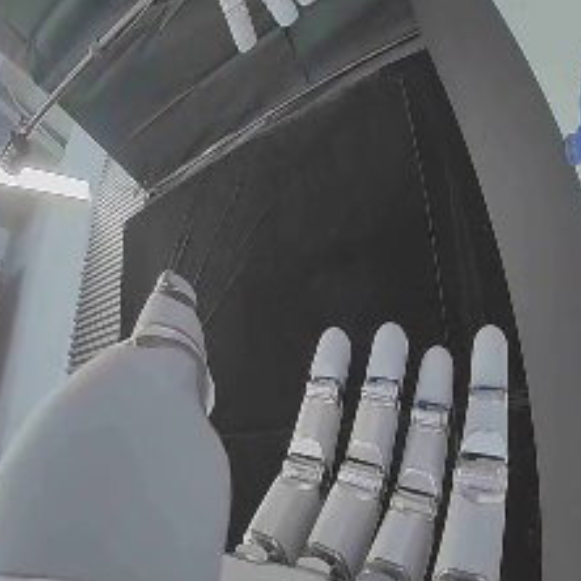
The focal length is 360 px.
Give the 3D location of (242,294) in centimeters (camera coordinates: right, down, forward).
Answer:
(-13.4, 0.7, 98.3)

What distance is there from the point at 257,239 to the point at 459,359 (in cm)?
58.9

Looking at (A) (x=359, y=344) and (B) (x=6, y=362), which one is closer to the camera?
(A) (x=359, y=344)

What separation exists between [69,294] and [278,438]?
1236 mm

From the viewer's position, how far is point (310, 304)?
89.3 centimetres

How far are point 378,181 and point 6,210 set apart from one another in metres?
2.204

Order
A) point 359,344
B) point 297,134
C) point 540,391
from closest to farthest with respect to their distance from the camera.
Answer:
point 540,391, point 359,344, point 297,134

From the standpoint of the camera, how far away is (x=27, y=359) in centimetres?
146.0

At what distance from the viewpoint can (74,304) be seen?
1410 millimetres

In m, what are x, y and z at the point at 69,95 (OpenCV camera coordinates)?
(-0.782, -0.613, 1.099)

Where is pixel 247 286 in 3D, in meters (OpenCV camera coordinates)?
(-0.119, -0.011, 0.985)

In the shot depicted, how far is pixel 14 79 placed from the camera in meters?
1.869

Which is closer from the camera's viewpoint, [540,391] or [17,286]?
[540,391]

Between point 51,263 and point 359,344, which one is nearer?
point 359,344

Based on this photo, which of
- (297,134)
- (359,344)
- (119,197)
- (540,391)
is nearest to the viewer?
(540,391)

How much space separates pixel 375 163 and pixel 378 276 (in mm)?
254

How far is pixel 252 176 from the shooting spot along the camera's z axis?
1105 millimetres

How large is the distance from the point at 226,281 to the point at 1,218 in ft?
5.941

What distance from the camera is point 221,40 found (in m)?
1.060

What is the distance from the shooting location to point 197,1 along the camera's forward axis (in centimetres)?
97.2

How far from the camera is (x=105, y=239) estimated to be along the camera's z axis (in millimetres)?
1416

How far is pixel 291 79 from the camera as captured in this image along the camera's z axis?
1.162 m

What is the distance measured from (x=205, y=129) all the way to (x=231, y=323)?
648 millimetres
